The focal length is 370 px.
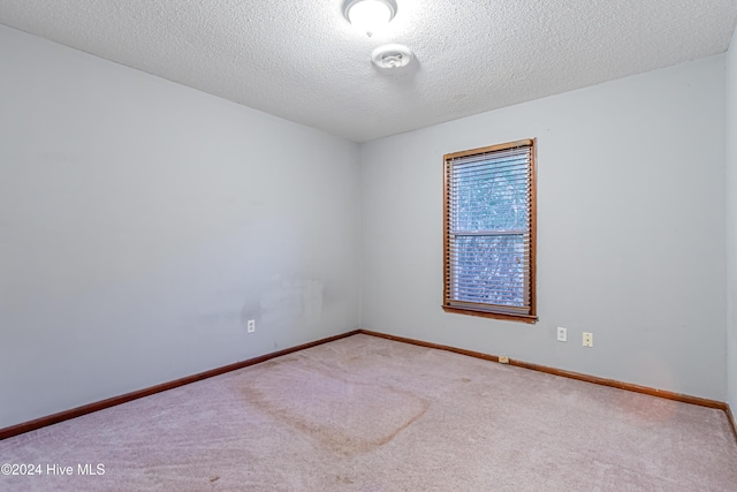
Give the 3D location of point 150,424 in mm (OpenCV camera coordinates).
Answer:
(-1371, 1121, 2320)

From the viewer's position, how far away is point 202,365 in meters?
3.15

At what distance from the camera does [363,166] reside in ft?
15.4

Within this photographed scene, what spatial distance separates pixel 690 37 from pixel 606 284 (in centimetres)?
174

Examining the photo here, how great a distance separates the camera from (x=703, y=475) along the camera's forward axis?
1.80 m

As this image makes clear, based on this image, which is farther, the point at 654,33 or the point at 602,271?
the point at 602,271

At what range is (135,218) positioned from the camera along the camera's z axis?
9.02 ft

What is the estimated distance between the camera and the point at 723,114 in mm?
2518

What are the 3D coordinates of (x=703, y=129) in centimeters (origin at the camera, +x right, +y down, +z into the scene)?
(234, -81, 258)

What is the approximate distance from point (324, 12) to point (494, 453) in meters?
2.59

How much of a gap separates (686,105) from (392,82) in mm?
2123

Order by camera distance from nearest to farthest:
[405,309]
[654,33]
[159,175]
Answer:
[654,33], [159,175], [405,309]

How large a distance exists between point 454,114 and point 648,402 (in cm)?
287

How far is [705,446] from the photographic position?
205 cm

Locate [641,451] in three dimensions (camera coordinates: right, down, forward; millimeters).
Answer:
(1488, 1115, 2010)

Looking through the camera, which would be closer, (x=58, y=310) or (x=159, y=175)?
(x=58, y=310)

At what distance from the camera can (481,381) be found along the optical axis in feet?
9.88

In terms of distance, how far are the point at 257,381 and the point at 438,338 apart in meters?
1.91

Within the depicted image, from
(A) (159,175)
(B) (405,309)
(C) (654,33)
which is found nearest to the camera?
(C) (654,33)

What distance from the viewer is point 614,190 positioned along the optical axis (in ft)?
9.57

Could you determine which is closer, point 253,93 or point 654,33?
point 654,33

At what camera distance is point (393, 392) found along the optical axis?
2812 millimetres

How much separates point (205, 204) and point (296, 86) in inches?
49.5
